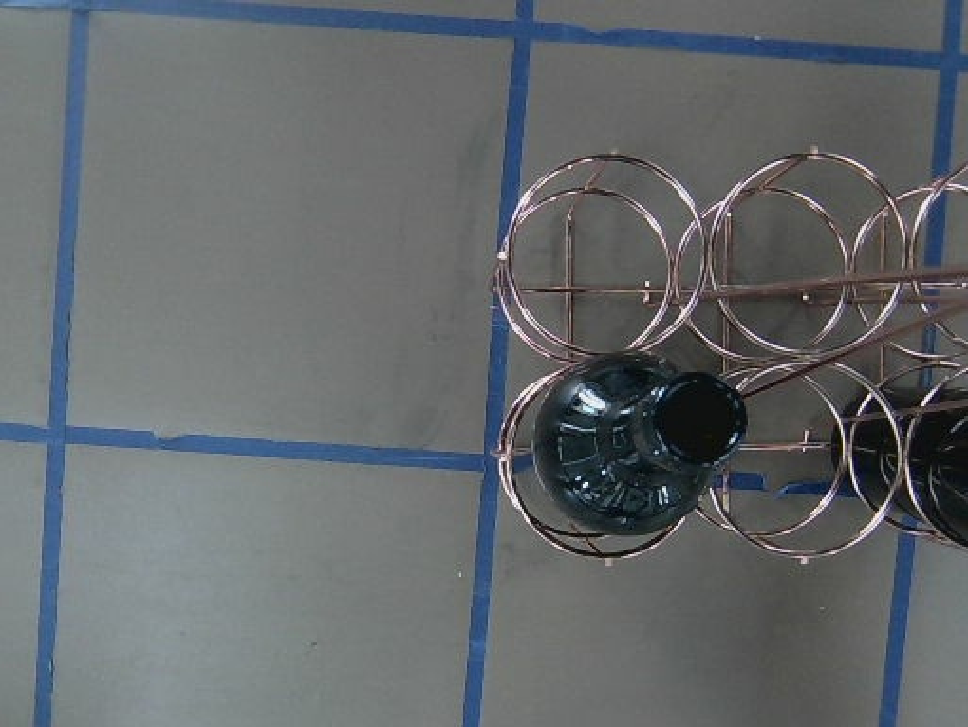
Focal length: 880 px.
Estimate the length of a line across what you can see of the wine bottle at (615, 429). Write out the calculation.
True size ~ 6.9 cm
Opposite edges: (554, 386), (703, 490)
Apparent size = sqrt((703 - 554)**2 + (490 - 386)**2) = 182 px
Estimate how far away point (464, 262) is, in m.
0.489
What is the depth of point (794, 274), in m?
0.490
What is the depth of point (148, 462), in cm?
49.5
